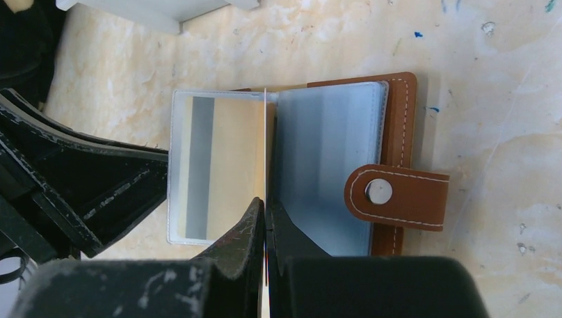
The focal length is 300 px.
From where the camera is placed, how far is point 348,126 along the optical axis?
13.5cm

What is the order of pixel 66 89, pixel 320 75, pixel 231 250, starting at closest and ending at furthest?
1. pixel 231 250
2. pixel 320 75
3. pixel 66 89

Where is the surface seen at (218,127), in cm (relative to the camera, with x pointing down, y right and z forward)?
(-1.8, -3.5, 17.1)

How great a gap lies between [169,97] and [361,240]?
8.08 inches

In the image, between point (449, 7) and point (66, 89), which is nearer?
point (449, 7)

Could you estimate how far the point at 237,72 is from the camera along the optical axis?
0.677ft

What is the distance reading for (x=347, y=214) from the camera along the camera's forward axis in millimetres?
135

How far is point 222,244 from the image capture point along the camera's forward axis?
8.8 centimetres

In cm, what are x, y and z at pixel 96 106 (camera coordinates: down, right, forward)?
(-6.6, -22.9, 36.7)

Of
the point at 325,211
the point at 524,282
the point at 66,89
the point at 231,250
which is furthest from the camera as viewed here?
the point at 66,89

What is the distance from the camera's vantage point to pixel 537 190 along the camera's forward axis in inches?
4.21

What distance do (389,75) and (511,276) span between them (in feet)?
0.30

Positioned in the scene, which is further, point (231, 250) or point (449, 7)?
point (449, 7)

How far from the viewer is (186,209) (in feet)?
0.59

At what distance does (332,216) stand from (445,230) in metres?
0.05

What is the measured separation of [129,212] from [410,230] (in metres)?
0.17

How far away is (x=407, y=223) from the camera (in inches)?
4.55

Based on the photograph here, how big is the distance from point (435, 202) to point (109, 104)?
352mm

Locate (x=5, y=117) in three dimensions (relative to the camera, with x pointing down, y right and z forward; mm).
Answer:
(-20, -133, 142)

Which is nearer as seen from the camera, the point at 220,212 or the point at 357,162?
the point at 357,162

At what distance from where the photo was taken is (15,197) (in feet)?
0.49

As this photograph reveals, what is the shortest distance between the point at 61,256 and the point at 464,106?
208mm

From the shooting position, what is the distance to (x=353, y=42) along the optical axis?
15.3cm
